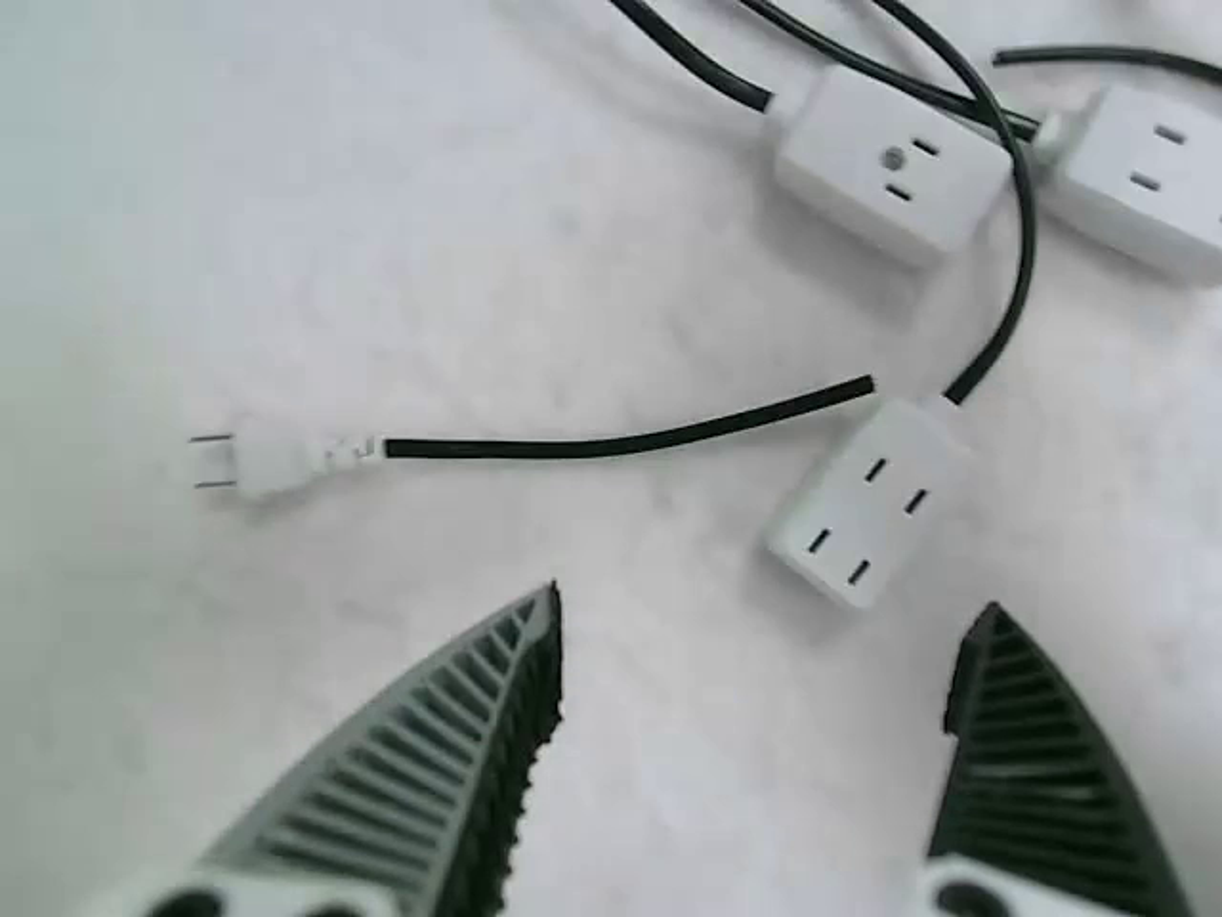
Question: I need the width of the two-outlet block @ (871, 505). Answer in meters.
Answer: roughly 0.028 m

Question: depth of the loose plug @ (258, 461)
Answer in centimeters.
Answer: Depth: 21.6 cm.

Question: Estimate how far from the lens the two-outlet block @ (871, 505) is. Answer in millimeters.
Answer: Depth: 205 mm.

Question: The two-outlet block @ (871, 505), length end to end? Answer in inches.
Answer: Estimated 1.9 in.

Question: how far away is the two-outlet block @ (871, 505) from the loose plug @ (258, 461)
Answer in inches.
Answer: Just about 5.9 in.

